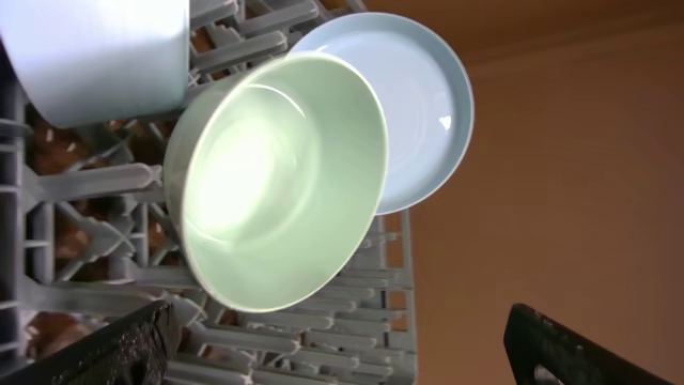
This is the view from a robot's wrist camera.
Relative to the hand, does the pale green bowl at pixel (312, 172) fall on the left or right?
left
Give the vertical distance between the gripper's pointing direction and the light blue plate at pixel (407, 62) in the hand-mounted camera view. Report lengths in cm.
4.6 cm up
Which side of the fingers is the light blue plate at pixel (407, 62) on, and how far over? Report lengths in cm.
6.4 cm to the right
